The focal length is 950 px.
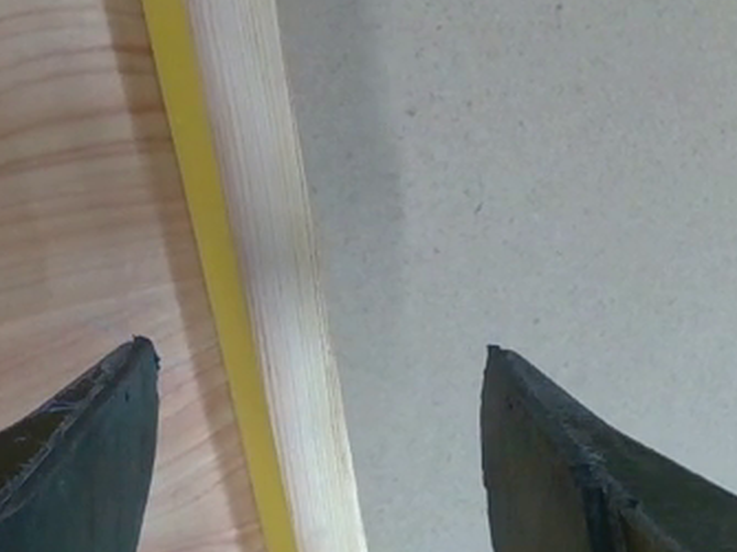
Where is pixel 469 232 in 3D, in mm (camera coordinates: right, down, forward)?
(20, -9, 196)

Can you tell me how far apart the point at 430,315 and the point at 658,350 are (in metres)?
0.074

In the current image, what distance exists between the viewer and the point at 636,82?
0.677 feet

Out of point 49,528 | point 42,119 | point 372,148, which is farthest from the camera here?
point 372,148

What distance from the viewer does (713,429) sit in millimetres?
267

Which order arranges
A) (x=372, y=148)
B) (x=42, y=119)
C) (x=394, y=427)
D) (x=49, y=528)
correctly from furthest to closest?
(x=394, y=427), (x=372, y=148), (x=42, y=119), (x=49, y=528)

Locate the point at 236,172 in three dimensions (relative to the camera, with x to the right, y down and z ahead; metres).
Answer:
(-0.023, -0.018, 0.160)

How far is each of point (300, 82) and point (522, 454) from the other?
0.257 ft

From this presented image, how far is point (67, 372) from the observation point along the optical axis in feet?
0.558

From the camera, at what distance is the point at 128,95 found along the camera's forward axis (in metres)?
0.158

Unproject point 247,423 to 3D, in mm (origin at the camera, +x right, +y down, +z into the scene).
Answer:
(-24, 29, 189)

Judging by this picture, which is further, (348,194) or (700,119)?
(700,119)

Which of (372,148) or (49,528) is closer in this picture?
(49,528)

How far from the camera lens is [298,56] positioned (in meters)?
0.163

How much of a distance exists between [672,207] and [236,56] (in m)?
0.120

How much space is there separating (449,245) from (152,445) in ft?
0.259

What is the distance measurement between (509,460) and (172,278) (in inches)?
3.01

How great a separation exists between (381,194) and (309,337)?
0.101ft

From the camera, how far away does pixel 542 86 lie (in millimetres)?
193

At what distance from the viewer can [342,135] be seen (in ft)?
0.571

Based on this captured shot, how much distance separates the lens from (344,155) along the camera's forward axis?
17.5 centimetres

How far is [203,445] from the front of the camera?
0.191 metres

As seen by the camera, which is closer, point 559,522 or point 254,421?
point 559,522
